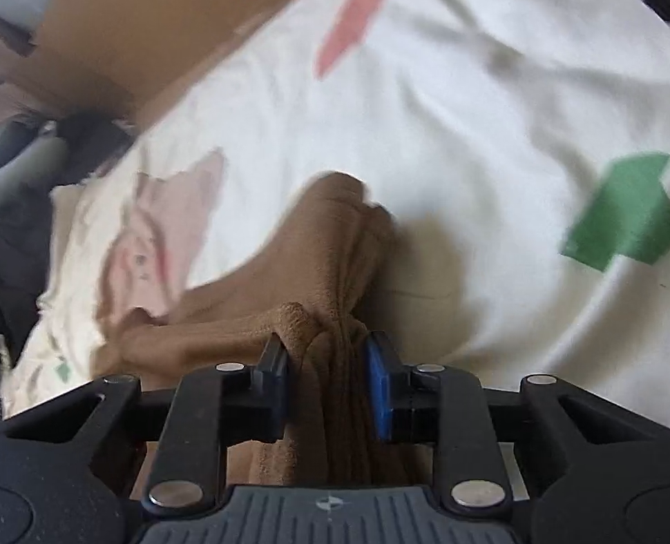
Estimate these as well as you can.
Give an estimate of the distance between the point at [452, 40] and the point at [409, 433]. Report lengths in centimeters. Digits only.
19.2
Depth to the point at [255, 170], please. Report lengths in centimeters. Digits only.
30.9
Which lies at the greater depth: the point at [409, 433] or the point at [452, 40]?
point at [452, 40]
